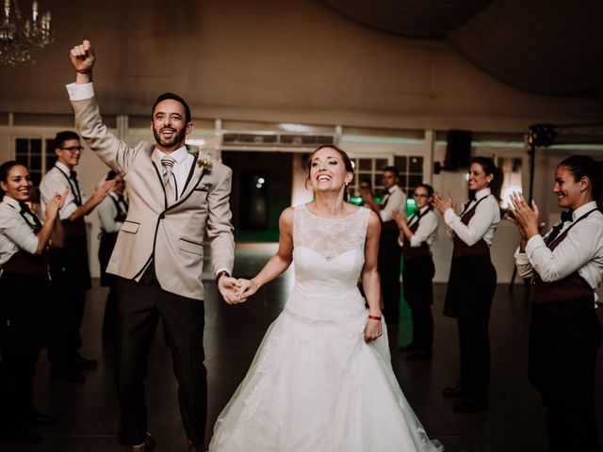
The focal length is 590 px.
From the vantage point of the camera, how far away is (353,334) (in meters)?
2.64

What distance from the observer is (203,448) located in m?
2.81

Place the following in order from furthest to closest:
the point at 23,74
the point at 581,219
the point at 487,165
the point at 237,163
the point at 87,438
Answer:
1. the point at 237,163
2. the point at 23,74
3. the point at 487,165
4. the point at 87,438
5. the point at 581,219

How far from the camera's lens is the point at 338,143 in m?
9.66

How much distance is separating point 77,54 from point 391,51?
25.8 ft

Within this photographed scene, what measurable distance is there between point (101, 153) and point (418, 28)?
24.5 feet

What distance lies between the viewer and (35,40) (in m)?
8.64

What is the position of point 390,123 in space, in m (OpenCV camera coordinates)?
(1.46, -1.68, 9.66)

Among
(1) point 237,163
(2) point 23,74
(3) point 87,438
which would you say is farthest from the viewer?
(1) point 237,163

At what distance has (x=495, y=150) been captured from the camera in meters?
9.85

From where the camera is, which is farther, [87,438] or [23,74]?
[23,74]

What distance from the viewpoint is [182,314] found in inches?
107

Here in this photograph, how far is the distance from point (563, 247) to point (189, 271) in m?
1.69

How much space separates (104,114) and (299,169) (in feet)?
19.0

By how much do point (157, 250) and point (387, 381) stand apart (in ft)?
3.90

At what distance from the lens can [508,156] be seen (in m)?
9.88

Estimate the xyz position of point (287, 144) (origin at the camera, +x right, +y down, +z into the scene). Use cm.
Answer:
(-22, -130, 940)

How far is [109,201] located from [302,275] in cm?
341

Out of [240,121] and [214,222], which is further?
[240,121]

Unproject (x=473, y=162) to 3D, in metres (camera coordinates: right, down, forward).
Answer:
(1.23, -0.45, 4.19)

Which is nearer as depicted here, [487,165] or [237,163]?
[487,165]

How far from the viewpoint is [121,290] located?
8.98ft

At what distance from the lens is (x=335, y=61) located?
9.52m
